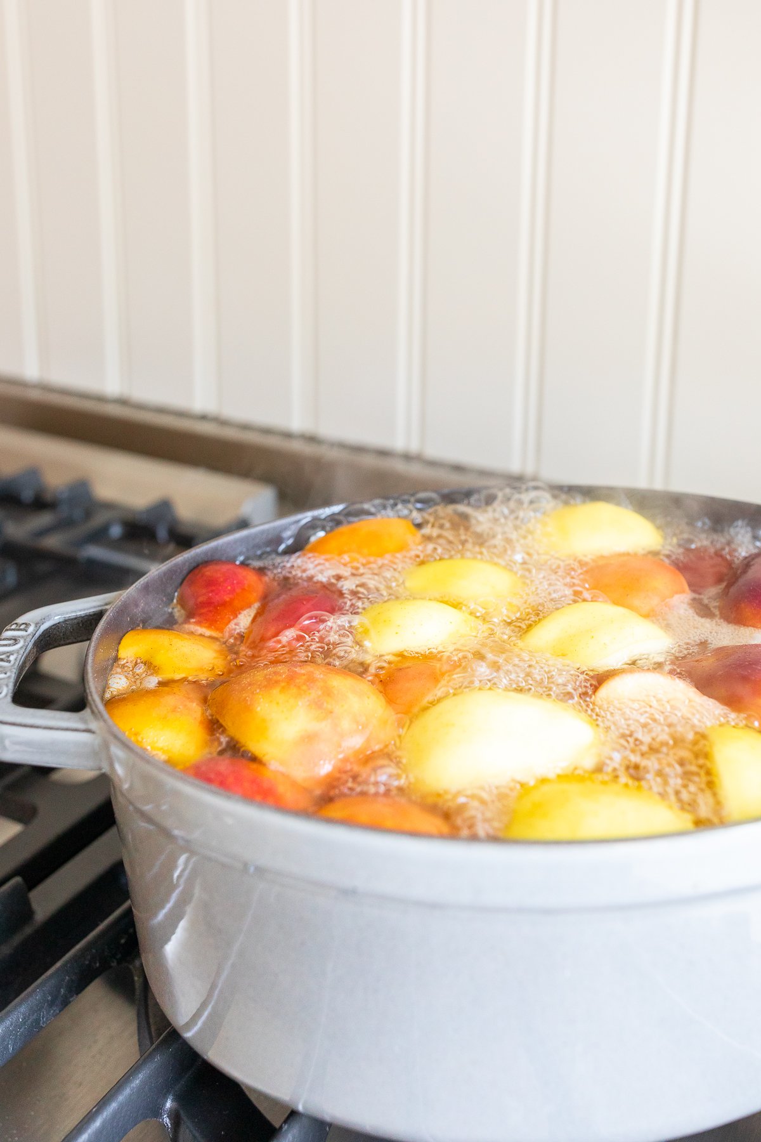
Q1. Measure longest side of the peeled apple half at <494, 740>. Tell me briefly.
A1. The actual length of the peeled apple half at <494, 740> is close to 6.8 centimetres.

